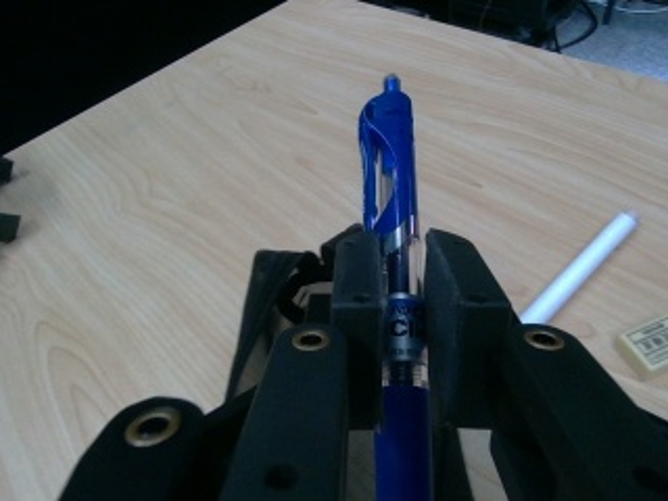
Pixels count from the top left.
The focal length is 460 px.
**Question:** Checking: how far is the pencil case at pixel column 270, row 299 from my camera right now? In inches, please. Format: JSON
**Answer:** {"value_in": 8.1}

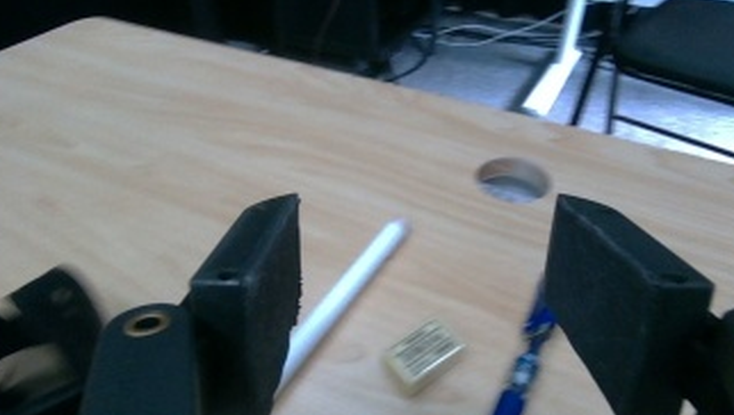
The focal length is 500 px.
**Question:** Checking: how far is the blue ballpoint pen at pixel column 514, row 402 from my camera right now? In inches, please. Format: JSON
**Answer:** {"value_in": 8.2}

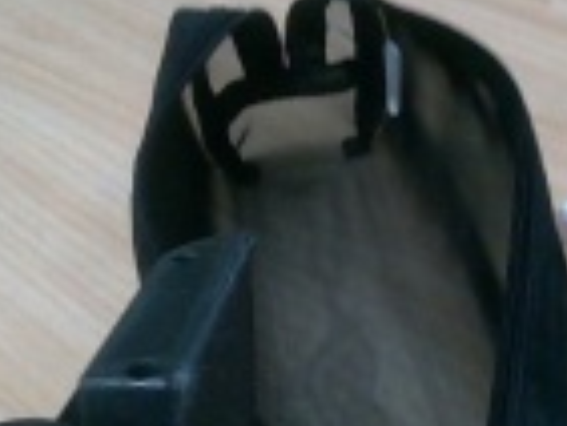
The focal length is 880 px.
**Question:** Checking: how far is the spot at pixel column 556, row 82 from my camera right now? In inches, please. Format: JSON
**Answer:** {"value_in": 12.7}

